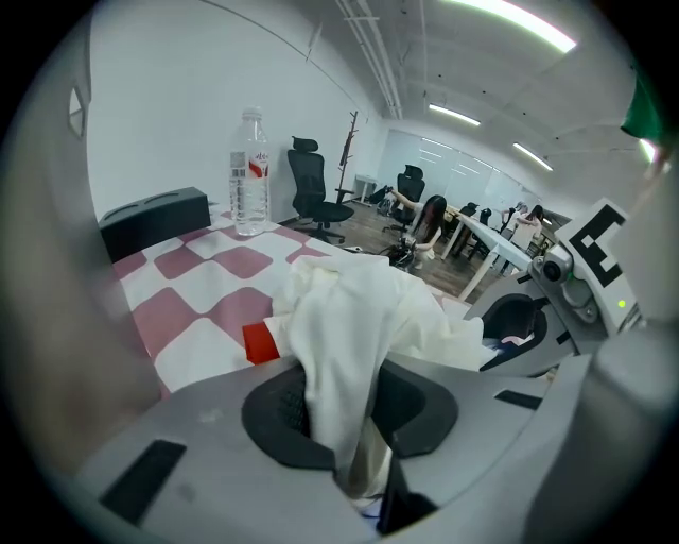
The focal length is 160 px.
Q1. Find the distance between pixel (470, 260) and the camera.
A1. 2.73m

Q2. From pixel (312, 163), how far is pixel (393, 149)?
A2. 3.78m

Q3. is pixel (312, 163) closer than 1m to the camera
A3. no

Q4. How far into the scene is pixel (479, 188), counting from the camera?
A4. 3.42m

